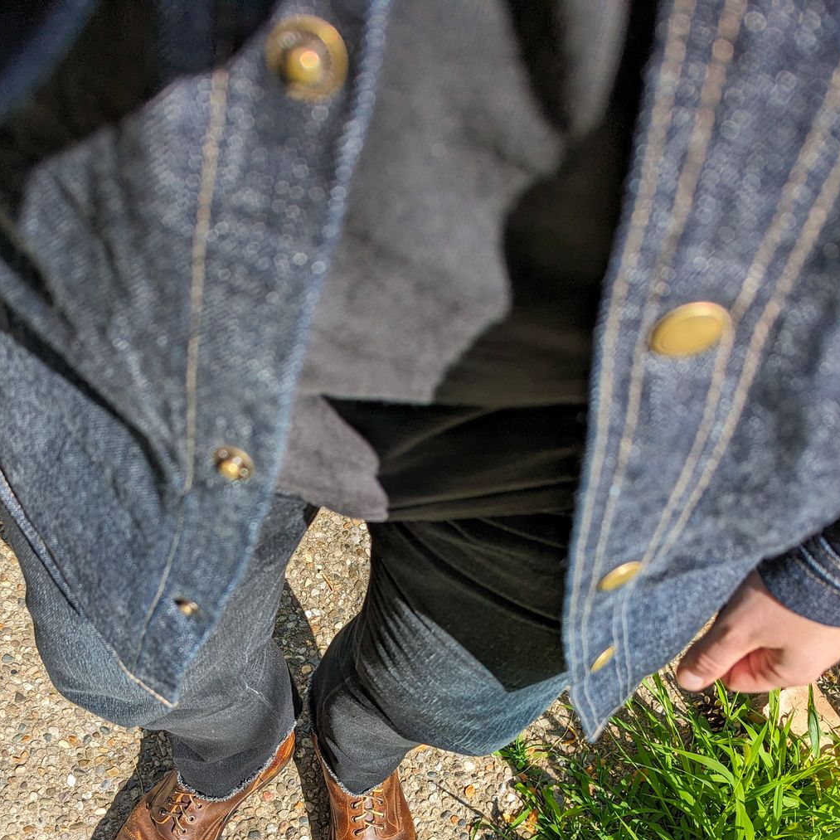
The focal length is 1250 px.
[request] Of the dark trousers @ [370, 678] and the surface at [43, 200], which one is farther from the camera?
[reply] dark trousers @ [370, 678]
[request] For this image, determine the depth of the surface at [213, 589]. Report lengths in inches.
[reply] 33.6
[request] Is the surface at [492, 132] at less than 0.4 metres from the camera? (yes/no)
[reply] No
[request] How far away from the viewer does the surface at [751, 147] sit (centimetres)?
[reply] 72.3
